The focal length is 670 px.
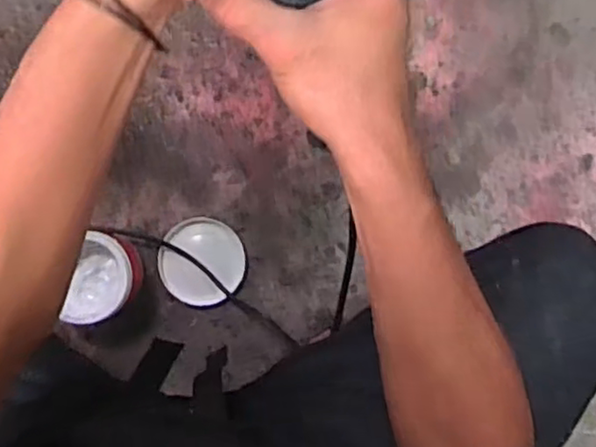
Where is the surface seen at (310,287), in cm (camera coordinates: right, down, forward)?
(1.7, 8.3, 86.0)

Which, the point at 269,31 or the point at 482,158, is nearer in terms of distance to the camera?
the point at 269,31

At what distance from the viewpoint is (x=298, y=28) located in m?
0.355

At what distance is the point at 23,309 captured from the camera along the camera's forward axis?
1.191 ft

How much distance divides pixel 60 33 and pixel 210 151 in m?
0.545

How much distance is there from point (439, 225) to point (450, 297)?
42 millimetres

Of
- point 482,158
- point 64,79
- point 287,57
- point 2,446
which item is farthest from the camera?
point 482,158

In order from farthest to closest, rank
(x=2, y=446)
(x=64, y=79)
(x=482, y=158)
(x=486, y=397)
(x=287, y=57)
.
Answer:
(x=482, y=158)
(x=2, y=446)
(x=486, y=397)
(x=287, y=57)
(x=64, y=79)

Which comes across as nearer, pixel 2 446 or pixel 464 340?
pixel 464 340

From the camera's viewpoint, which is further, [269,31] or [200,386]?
[200,386]

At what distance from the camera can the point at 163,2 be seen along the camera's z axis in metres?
0.334

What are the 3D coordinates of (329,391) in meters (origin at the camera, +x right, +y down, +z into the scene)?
(0.024, 0.128, 0.506)

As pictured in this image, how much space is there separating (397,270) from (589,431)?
0.612m

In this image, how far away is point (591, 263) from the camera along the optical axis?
474 mm

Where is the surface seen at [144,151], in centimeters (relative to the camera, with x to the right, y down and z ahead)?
(-19.8, -9.3, 86.1)

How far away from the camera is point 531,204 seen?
2.838 ft

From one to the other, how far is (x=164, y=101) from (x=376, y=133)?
552mm

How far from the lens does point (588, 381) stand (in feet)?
1.625

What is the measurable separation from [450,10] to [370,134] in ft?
1.868

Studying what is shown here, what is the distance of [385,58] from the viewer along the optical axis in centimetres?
36.7

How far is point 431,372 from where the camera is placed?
399 mm

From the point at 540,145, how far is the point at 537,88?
2.98 inches

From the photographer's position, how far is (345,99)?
36.2cm
